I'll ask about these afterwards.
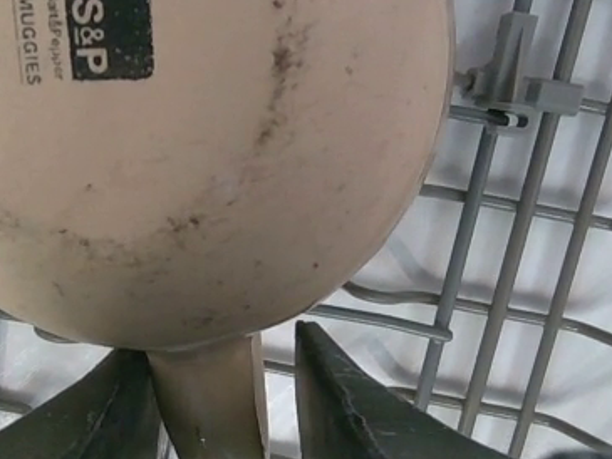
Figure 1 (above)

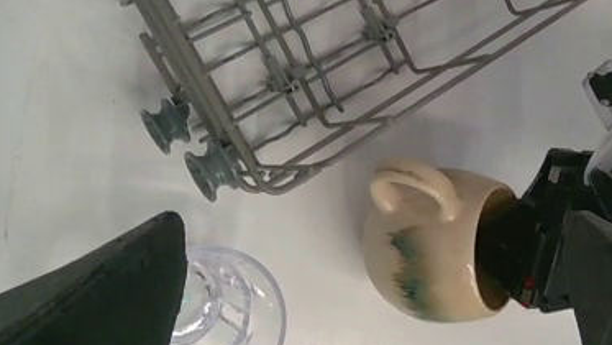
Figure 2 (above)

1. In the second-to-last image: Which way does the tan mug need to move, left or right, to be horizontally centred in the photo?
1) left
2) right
2) right
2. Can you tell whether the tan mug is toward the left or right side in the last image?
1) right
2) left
1) right
